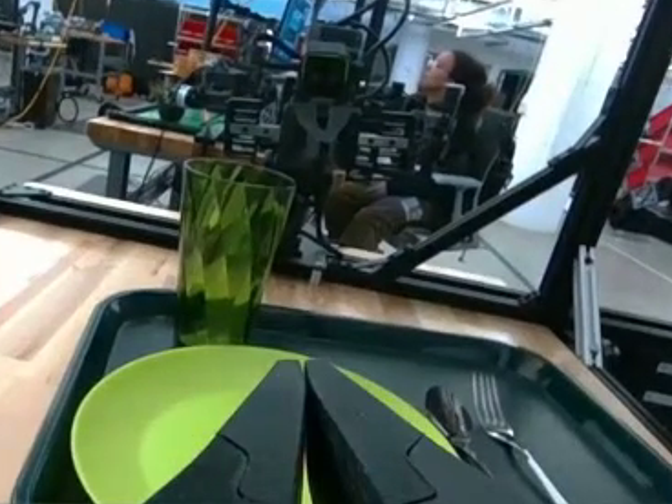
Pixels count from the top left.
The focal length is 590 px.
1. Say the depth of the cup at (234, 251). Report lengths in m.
That's 0.448 m.
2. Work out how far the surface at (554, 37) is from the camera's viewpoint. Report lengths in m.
Estimated at 4.949 m.
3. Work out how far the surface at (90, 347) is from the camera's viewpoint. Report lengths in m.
The surface at (90, 347) sits about 0.402 m away.
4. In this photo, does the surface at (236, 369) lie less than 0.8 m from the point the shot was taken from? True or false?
True.
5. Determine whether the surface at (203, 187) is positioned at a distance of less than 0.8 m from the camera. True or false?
True.
